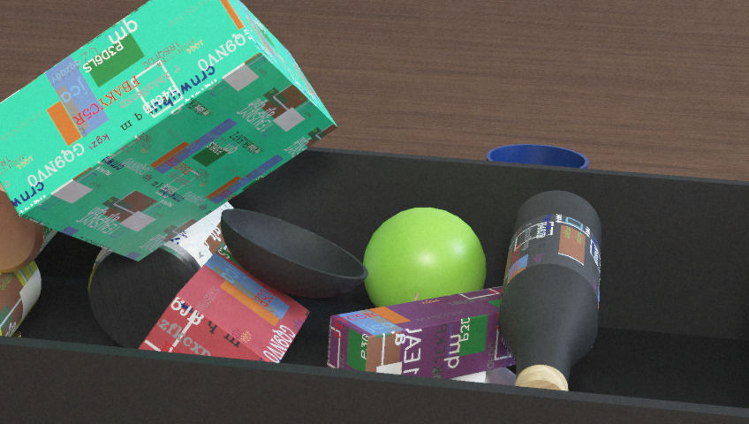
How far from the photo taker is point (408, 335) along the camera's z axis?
3.340ft

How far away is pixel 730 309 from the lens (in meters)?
1.193

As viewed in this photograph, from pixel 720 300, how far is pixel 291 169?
0.325 m

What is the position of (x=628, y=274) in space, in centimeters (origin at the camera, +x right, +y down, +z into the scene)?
(18.4, 4.5, 119.7)

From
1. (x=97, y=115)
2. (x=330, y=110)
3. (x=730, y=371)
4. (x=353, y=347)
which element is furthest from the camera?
(x=330, y=110)

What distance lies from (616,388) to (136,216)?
34.4 cm

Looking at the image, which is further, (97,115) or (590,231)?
(590,231)

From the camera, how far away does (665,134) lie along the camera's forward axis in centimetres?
173.3

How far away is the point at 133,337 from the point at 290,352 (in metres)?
0.109

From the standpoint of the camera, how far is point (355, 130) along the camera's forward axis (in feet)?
5.595

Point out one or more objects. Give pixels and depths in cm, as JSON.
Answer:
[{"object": "box", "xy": [155, 124], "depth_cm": 89.7}]

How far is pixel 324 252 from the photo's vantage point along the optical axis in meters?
1.085

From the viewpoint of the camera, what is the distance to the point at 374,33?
2152 mm

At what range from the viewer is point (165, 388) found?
845 millimetres

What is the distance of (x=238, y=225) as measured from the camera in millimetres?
1064

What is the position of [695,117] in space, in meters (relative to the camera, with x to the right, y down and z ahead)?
(0.351, -0.104, 1.807)

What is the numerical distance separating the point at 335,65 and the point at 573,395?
1.194m

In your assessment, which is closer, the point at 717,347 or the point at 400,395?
the point at 400,395
